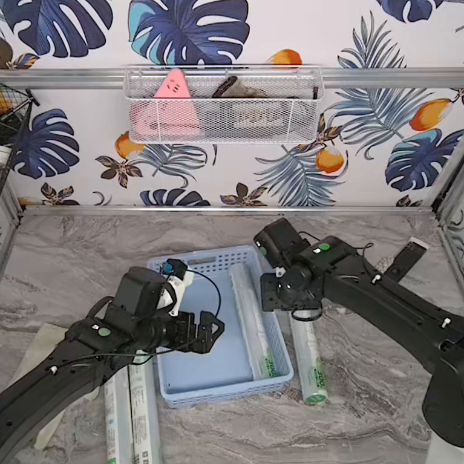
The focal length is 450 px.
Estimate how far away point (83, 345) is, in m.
0.575
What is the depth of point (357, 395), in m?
0.916
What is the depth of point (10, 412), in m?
0.472
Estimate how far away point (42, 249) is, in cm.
115.5
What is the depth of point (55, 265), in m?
1.132
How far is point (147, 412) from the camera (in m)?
0.846
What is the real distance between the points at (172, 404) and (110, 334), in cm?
33.7
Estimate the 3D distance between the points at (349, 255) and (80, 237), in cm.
76.2
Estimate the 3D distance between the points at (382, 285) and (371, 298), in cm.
2.4
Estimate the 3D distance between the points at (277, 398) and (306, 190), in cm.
59.3
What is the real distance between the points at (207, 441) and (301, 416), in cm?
19.1
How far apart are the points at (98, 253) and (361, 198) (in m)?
0.738
